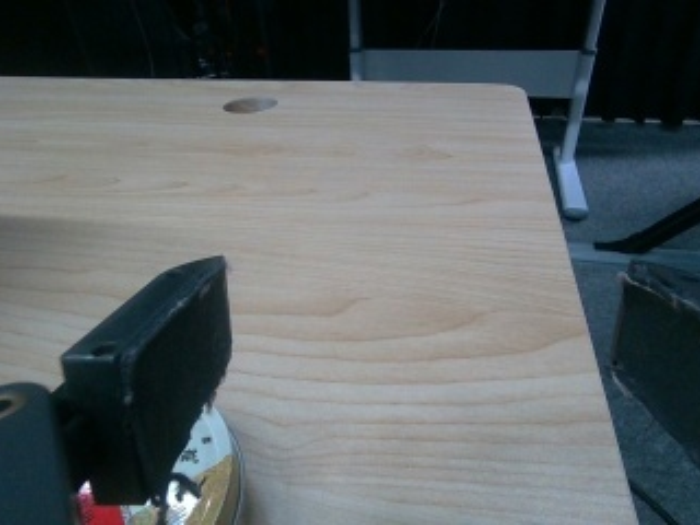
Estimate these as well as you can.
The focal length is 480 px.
**The point at (x=68, y=40) is it farther from camera than the point at (x=576, y=292)?**
Yes

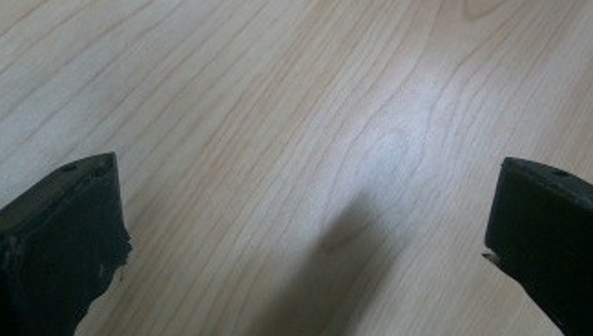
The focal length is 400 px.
**The point at (x=559, y=282) is it farther from camera than the point at (x=185, y=296)?**
No

